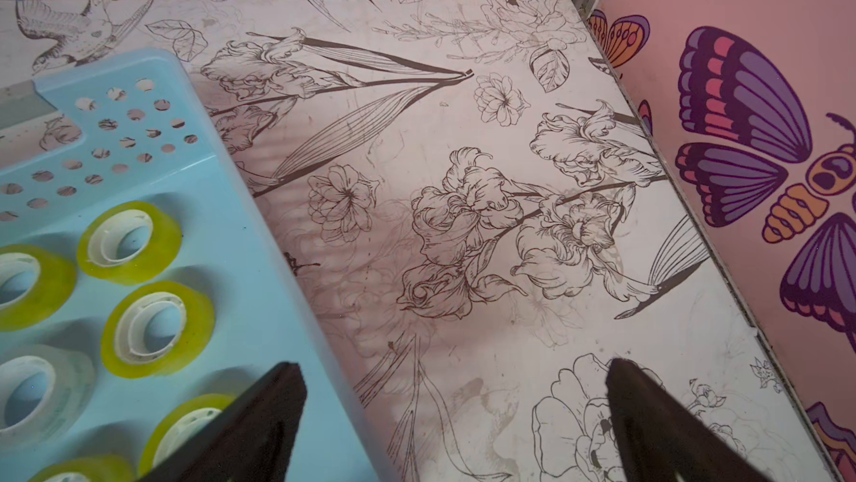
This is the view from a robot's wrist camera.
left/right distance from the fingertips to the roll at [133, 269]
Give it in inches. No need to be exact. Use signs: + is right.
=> -8
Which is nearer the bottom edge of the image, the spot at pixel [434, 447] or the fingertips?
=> the spot at pixel [434, 447]
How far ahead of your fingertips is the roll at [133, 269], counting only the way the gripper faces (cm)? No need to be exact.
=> 10
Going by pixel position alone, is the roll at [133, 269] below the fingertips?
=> no
